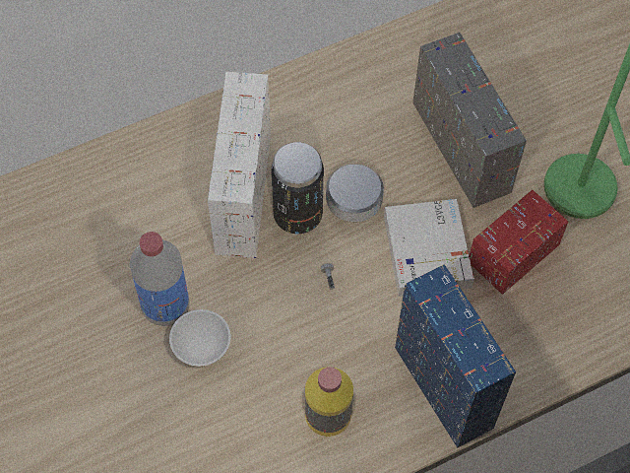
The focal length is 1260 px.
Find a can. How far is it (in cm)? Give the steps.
Position in the image: (354, 192)
Opposite edges: (326, 192), (383, 192)
Apparent span = 383 - 326 = 57 px
Physical span ~ 8.4 cm
Distance = focal length * physical span / apparent span = 1260 * 8.4 / 57 = 185.7 cm
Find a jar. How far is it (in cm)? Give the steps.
Position in the image: (297, 187)
Opposite edges: (272, 187), (322, 187)
Apparent span = 322 - 272 = 50 px
Physical span ~ 7.0 cm
Distance = focal length * physical span / apparent span = 1260 * 7.0 / 50 = 176.4 cm
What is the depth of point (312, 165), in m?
1.73
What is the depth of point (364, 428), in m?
1.71
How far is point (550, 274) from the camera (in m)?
1.82
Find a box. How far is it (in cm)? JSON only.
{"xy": [452, 356], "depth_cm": 153.7}
